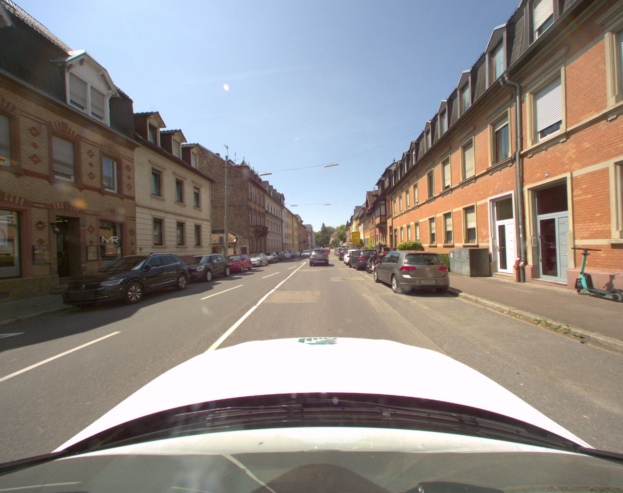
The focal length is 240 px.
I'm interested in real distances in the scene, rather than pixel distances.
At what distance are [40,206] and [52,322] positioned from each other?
19.4ft

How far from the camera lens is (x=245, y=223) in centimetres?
3303

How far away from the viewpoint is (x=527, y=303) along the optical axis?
6002 mm

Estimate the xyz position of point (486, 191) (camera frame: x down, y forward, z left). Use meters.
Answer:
(-2.44, 10.78, -7.92)

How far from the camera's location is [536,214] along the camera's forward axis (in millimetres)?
8367

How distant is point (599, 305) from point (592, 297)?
33.7 inches

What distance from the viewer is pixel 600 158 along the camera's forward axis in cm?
623

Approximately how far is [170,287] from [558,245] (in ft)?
45.5

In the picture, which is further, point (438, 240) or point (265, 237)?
point (265, 237)

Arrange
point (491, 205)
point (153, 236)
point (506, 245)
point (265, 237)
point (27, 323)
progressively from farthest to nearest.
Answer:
point (265, 237), point (153, 236), point (491, 205), point (506, 245), point (27, 323)

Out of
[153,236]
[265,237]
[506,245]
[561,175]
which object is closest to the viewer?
[561,175]

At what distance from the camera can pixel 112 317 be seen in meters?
6.73

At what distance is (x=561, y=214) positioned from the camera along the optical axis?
24.5ft

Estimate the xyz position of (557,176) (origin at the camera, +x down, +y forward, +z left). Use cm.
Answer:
(-215, 739, -766)

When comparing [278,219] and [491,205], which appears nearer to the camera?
[491,205]

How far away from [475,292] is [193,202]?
20395 mm

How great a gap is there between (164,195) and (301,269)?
36.9 ft

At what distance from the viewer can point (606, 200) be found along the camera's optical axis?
611 cm

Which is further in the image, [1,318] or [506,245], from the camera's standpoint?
[506,245]

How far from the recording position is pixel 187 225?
757 inches

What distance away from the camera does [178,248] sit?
18.0 meters

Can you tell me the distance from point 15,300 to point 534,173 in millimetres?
18750

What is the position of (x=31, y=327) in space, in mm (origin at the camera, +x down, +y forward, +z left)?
(2009, 6107, 7001)
